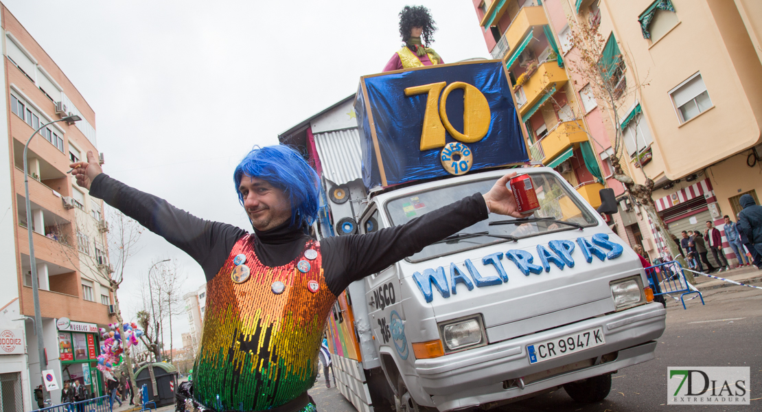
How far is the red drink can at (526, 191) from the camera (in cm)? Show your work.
Opposite edges: (518, 175), (530, 213)
True size ≈ 17.2 cm
Size in the image = √((530 - 518)² + (213 - 175)²) = 40 px
Focal length ≈ 480 px
Distance = focal length · true size / size in the image = 480 · 17.2 / 40 = 206.4 cm
